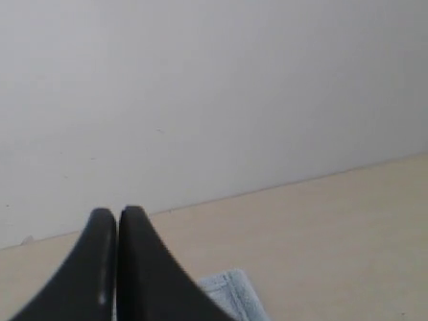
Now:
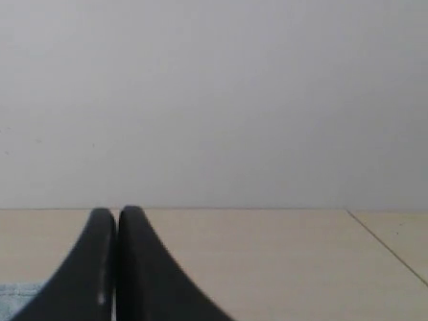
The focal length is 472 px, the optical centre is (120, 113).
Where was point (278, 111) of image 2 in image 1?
[327, 67]
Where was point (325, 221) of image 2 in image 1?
[408, 170]
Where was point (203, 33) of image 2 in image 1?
[227, 9]
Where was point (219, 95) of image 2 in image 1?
[260, 68]
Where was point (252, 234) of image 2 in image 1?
[332, 202]
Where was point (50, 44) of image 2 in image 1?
[78, 62]
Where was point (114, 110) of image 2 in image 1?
[157, 109]
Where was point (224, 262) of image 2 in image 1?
[307, 238]
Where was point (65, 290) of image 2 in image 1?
on the gripper
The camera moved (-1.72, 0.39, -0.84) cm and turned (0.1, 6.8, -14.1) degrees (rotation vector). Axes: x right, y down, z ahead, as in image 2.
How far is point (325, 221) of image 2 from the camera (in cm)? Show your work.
Same point in image 1: (408, 170)
Lens distortion: small
With the camera's turn undone = (408, 170) rotated by (-0.1, -6.8, 14.1) degrees = (316, 225)
Shift in x = 316 - 325 = -9 px, too small to triangulate
Estimated depth ≈ 68.1 cm
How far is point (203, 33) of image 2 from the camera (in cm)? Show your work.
Same point in image 1: (227, 9)
Lens distortion: small
With the camera's turn undone = (227, 9) rotated by (-0.1, -6.8, 14.1) degrees = (191, 34)
Shift in x = 191 - 203 = -12 px
Pixels from centre = 191 - 120 = 71 px
Depth = (focal length × move right - pixels from centre × move ahead) / shift = (472 × (-1.72) - 71 × (-0.84)) / (-12) = (-811.84 - (-59.64)) / (-12) = -752.2 / (-12) = 62.7 cm
